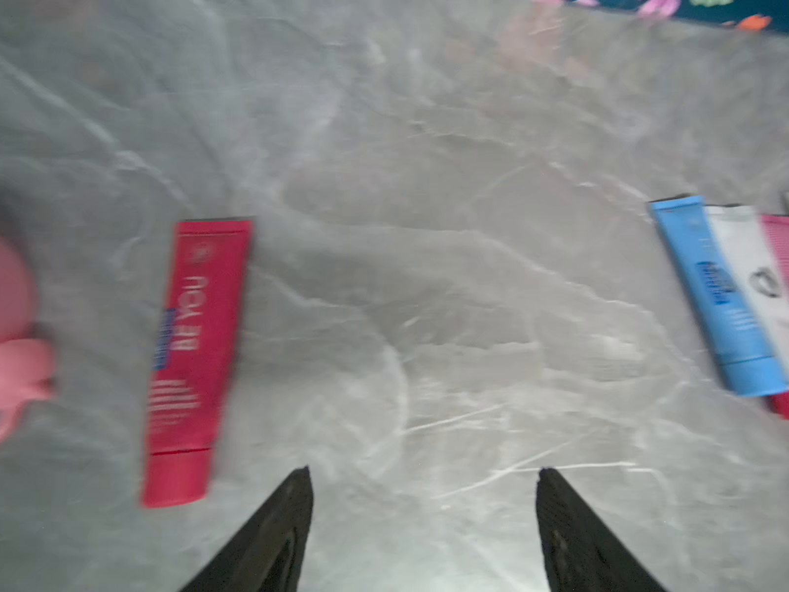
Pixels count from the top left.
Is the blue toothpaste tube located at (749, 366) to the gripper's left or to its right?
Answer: Right.
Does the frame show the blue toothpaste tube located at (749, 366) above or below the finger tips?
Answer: Above.
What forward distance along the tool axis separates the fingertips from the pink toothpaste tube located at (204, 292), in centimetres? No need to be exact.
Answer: Around 11 centimetres.
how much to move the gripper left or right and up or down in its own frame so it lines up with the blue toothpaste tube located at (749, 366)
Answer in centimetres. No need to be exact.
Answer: 22 centimetres to the right, then 5 centimetres down.
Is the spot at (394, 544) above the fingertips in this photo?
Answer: No.
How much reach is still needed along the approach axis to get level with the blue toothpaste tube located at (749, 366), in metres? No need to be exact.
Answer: Around 0.12 metres.
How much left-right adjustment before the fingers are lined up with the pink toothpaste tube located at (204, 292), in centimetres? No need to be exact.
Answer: 13 centimetres to the left.
